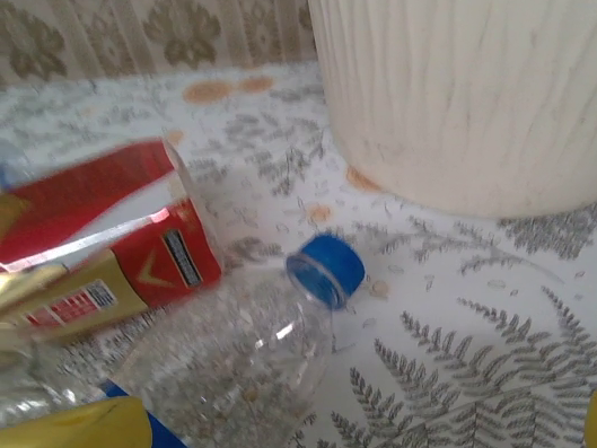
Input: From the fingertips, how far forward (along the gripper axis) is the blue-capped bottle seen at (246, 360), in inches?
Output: 3.1 inches from the fingertips.
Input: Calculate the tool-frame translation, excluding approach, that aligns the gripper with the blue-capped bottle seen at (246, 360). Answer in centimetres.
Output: Shift 4.9 centimetres left and 5.0 centimetres down.
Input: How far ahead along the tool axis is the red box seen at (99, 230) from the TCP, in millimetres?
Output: Close to 89 millimetres.
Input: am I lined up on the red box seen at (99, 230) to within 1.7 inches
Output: no
